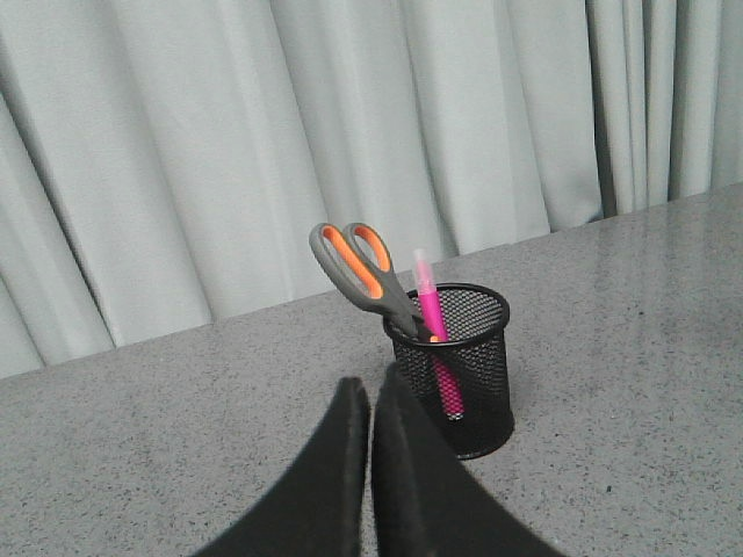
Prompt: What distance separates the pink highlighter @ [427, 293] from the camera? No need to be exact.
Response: Looking through the camera, the pink highlighter @ [427, 293] is about 42 centimeters away.

